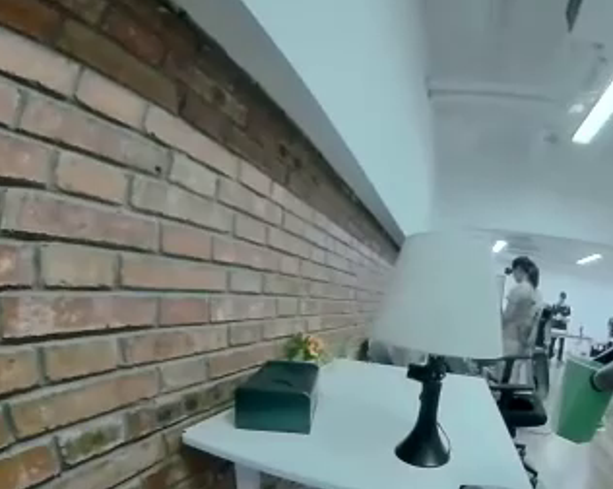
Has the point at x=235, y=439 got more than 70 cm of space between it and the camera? Nope.
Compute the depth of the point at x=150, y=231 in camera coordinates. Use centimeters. 48.8 cm.
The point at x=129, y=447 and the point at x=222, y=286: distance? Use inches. 13.6 in.
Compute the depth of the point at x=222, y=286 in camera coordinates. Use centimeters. 62.9 cm.
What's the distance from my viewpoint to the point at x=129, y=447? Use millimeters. 386 mm.
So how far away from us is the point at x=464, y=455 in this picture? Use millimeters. 362 mm.
